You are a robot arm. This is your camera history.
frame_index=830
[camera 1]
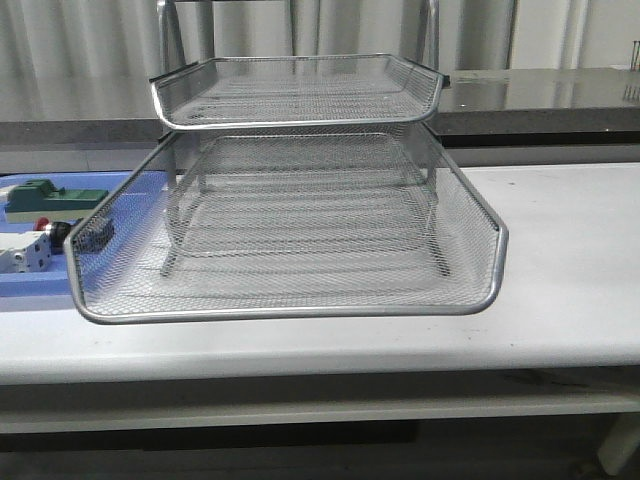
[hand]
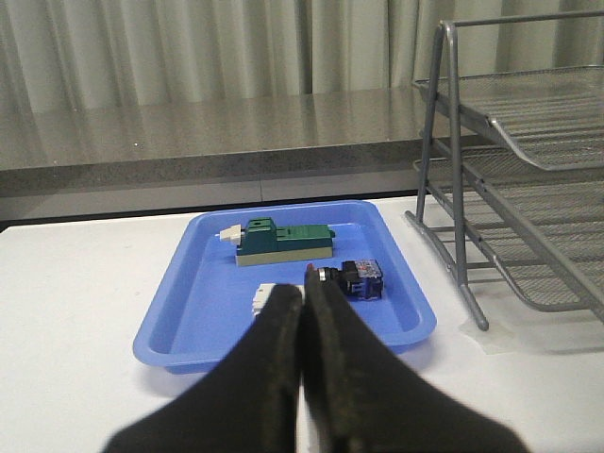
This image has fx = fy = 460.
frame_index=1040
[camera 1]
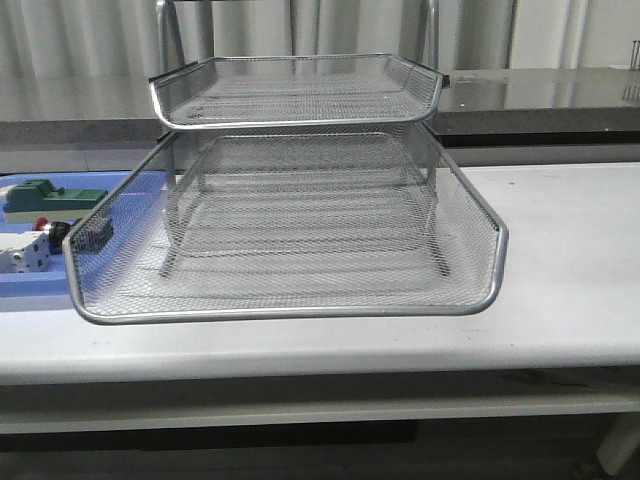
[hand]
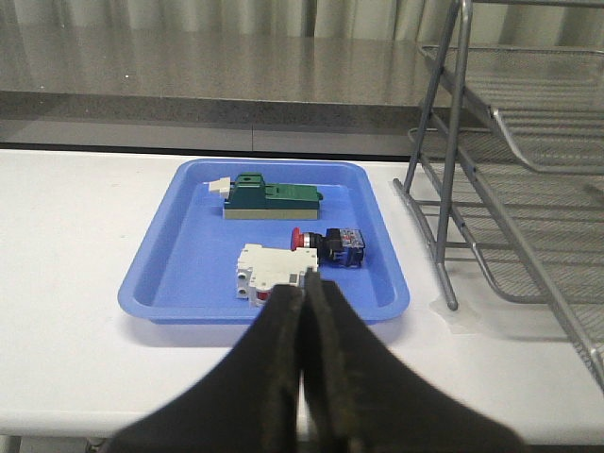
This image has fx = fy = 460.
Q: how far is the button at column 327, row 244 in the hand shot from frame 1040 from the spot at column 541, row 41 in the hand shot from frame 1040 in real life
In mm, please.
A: Straight-line distance, the spot at column 541, row 41 in the hand shot from frame 1040 to the button at column 327, row 244 in the hand shot from frame 1040: 928 millimeters.
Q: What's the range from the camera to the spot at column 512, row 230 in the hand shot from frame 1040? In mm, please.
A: The depth at the spot at column 512, row 230 in the hand shot from frame 1040 is 342 millimeters.
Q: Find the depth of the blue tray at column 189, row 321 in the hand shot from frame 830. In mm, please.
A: The range from the camera to the blue tray at column 189, row 321 in the hand shot from frame 830 is 473 millimeters.
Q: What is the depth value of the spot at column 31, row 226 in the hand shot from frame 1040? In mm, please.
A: The image puts the spot at column 31, row 226 in the hand shot from frame 1040 at a depth of 557 millimeters.
